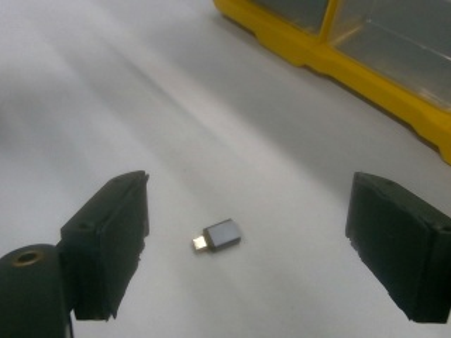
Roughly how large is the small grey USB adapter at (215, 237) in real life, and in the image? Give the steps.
True size ≈ 2.8 cm
Edges: (195, 245), (239, 229)
Apparent size = √((239 - 195)² + (245 - 229)²) = 47 px
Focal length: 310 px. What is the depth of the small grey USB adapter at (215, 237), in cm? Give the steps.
Distance = focal length · true size / apparent size = 310 · 2.8 / 47 = 18.5 cm
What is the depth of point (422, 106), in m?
0.220
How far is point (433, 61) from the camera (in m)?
0.208
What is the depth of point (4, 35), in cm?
30.4
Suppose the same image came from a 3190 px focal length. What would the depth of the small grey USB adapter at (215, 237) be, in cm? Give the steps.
Distance = focal length · true size / apparent size = 3190 · 2.8 / 47 = 190.0 cm
